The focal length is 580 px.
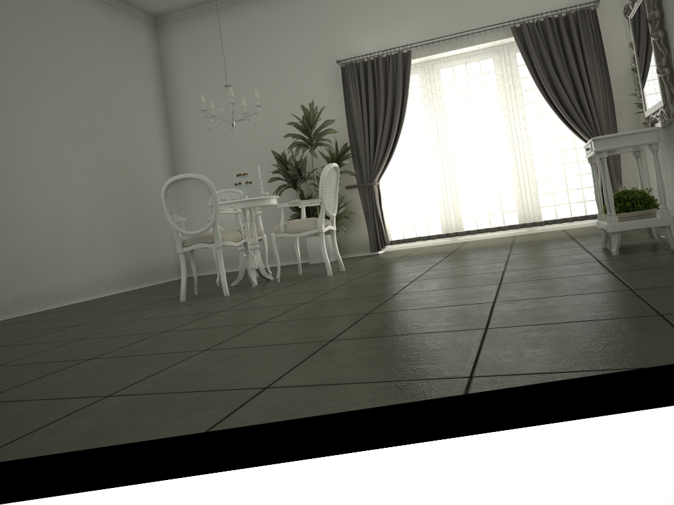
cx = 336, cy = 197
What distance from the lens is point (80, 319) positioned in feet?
15.3

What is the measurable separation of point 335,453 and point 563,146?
6.38 metres

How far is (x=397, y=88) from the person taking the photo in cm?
752

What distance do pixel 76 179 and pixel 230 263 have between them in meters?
2.56

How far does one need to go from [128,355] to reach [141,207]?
5627 mm

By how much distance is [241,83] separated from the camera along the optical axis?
28.0ft

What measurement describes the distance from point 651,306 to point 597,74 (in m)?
5.36

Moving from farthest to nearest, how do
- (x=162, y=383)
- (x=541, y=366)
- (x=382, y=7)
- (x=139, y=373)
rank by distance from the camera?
(x=382, y=7), (x=139, y=373), (x=162, y=383), (x=541, y=366)

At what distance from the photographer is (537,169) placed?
23.5 ft

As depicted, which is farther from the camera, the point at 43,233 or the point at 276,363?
the point at 43,233

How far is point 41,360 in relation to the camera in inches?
113

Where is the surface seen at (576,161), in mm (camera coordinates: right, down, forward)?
(2895, -437, 7011)

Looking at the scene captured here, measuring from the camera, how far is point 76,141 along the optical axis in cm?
699

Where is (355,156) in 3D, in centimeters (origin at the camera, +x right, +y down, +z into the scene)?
(25, -55, 779)

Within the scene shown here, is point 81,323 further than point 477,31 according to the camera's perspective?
No

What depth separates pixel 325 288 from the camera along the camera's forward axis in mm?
4341

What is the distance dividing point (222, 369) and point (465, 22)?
6.49m

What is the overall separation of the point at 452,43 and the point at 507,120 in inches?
48.8

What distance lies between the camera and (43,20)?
6778mm

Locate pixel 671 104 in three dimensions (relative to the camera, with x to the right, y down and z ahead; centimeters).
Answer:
(214, -60, 372)

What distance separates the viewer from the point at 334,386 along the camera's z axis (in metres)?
1.67

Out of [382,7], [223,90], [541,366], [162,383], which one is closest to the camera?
[541,366]

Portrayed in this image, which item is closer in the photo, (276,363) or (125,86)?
(276,363)
